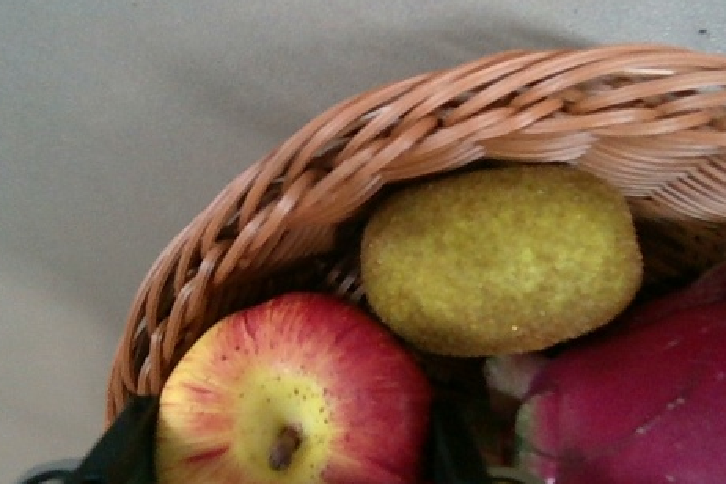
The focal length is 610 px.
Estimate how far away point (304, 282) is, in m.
0.182
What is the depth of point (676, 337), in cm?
13.3
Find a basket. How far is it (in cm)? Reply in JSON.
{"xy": [714, 143], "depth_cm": 12.7}
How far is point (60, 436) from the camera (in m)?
0.258
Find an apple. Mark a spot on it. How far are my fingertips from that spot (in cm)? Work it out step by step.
Where the fingertips would meet: at (295, 447), depth ≈ 16.4 cm
Apple: at (294, 414), depth ≈ 13.7 cm
Forward = object depth - fingertip depth = 13.7 - 16.4 = -2.7 cm
Right of the fingertips ≈ 0.2 cm
Down from the fingertips ≈ -1.8 cm
Distance = √(forward² + right² + down²) = √((-2.7)² + 0.2² + (-1.8)²) = 3.3 cm
